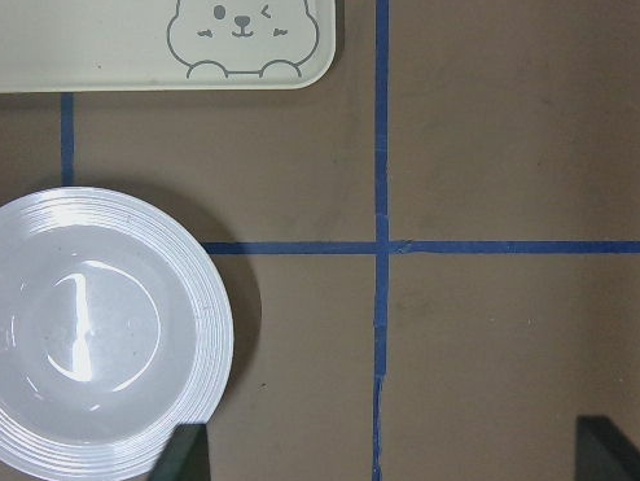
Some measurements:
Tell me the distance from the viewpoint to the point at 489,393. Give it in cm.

Its depth is about 48.7 centimeters.

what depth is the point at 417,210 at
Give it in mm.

It's roughly 472 millimeters from the lens.

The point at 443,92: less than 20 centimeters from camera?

No

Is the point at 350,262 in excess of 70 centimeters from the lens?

No

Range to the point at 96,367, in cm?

I'd say 48.4 centimeters.

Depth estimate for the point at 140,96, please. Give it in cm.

The depth is 46.7 centimeters.

